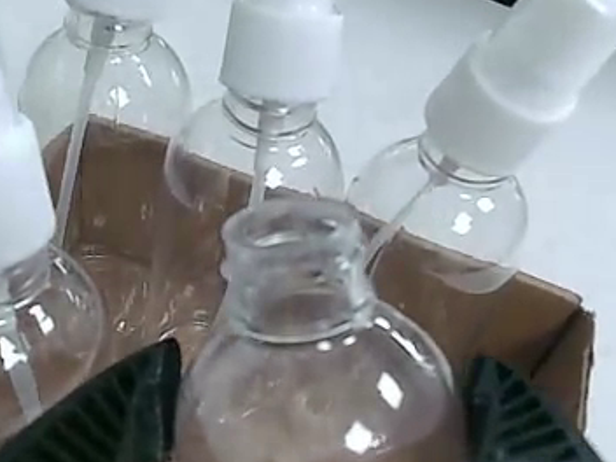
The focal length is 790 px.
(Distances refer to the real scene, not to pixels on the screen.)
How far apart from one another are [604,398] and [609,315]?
0.04m

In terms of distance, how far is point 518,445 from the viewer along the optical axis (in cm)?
10.5

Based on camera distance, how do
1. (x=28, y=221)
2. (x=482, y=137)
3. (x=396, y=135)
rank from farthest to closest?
(x=396, y=135), (x=482, y=137), (x=28, y=221)

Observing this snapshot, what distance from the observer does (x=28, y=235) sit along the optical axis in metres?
0.12

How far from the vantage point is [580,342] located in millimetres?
211

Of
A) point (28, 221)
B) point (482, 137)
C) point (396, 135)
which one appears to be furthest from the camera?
point (396, 135)

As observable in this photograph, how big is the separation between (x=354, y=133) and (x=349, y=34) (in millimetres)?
76

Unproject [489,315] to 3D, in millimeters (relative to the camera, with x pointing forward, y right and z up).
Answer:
(227, 51, -24)

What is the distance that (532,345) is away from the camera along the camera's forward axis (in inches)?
9.01

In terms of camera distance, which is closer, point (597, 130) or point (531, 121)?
point (531, 121)

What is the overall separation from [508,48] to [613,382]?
0.17m

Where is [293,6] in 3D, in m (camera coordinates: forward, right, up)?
(0.156, -0.003, 0.044)

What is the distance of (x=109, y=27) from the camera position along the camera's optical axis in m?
0.18

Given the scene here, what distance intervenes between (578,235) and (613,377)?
0.07m

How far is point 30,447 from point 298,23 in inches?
3.77

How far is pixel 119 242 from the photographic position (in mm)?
256

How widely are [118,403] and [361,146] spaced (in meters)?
0.23

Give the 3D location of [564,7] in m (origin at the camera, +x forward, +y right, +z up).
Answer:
(0.132, 0.041, 0.036)

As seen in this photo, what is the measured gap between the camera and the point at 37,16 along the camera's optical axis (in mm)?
345

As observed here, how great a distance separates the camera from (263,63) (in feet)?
0.53

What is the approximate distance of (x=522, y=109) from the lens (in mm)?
144

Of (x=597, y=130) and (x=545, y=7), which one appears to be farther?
(x=597, y=130)
